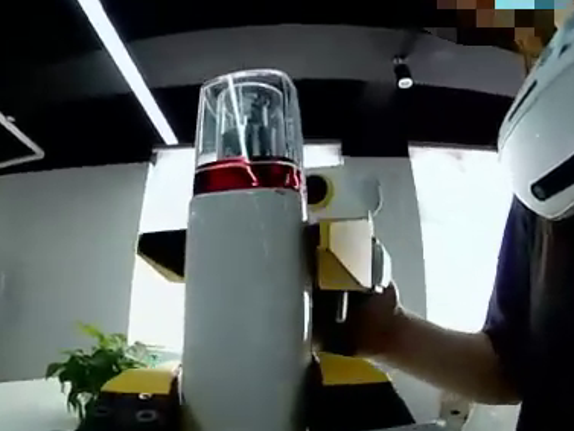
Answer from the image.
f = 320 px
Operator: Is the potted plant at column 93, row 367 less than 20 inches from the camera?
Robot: No.
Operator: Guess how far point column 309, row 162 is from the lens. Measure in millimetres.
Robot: 2787 millimetres.
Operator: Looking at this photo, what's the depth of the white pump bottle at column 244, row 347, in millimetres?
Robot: 81 millimetres.
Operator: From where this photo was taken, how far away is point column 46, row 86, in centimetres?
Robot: 196.5 centimetres.
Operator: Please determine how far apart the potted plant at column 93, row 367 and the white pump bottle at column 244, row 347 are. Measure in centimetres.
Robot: 104.5 centimetres.
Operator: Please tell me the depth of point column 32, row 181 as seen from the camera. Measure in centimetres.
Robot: 265.8 centimetres.
